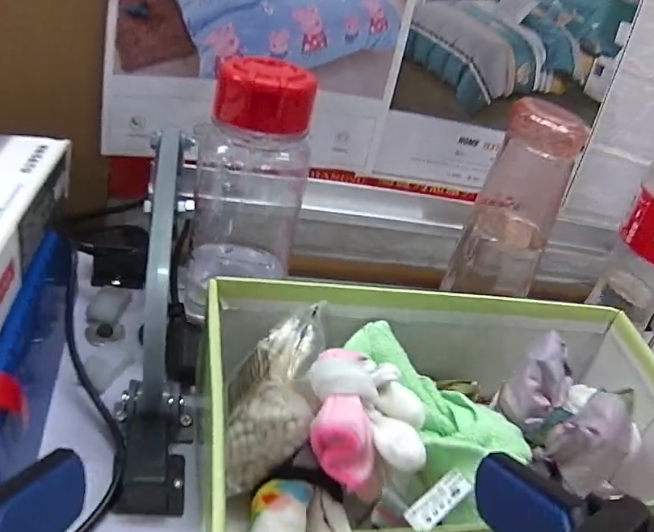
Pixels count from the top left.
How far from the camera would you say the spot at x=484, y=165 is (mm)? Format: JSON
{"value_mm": 502}
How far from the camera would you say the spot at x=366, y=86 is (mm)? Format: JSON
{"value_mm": 434}
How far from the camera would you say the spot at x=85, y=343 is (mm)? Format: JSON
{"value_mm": 378}
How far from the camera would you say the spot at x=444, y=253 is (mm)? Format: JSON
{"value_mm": 445}
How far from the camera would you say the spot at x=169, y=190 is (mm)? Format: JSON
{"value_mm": 328}
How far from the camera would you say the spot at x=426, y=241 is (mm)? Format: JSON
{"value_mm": 438}
